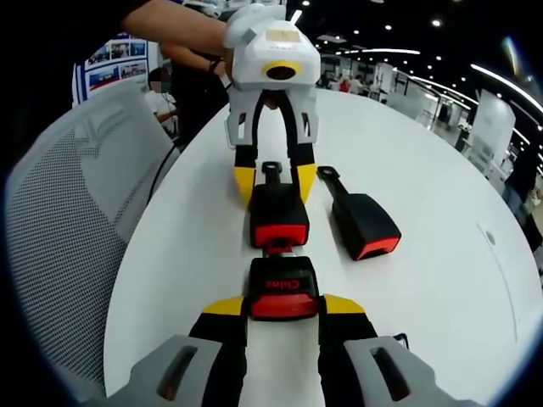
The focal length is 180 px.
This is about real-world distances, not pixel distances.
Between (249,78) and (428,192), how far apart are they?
344 millimetres

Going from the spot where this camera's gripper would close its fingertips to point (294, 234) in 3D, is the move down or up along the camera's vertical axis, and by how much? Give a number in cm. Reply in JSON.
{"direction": "up", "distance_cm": 4.1}

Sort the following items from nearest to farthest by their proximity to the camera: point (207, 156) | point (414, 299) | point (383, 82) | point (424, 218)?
point (414, 299) → point (424, 218) → point (207, 156) → point (383, 82)

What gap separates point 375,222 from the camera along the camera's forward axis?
15.5cm

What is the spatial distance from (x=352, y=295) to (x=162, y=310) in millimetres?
165

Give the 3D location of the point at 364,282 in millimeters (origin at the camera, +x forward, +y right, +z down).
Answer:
(142, 78, 66)

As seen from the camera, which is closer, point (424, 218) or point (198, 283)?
point (198, 283)

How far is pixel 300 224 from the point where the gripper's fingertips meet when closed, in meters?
0.06

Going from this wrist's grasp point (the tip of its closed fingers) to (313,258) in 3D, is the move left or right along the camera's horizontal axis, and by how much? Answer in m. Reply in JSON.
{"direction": "right", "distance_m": 0.028}

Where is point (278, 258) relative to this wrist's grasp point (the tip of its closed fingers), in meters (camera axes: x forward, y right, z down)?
(0.002, -0.004, -0.027)

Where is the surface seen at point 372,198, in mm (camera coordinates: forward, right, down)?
(186, 107, -13)

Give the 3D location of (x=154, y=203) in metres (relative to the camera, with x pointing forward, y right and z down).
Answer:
(0.205, -0.169, -0.009)

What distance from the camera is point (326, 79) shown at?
4.59 metres

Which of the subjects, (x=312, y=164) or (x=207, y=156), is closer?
(x=312, y=164)

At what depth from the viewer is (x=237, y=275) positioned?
0.14 metres

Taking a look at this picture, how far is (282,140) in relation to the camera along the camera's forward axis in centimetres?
34.7

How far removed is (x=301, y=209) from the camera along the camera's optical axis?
16.4cm

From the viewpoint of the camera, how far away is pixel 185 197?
0.22 meters

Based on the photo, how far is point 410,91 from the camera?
352.5 centimetres

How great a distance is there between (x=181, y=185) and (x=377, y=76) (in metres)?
6.55

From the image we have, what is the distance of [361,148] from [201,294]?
1.274 ft

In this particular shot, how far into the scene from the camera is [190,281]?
137 millimetres

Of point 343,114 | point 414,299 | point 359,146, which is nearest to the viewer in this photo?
point 414,299

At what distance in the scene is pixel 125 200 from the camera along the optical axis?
0.18 meters

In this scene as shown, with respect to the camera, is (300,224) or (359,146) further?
(359,146)

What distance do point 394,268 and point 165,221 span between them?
259 millimetres

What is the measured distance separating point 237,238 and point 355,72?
6.57m
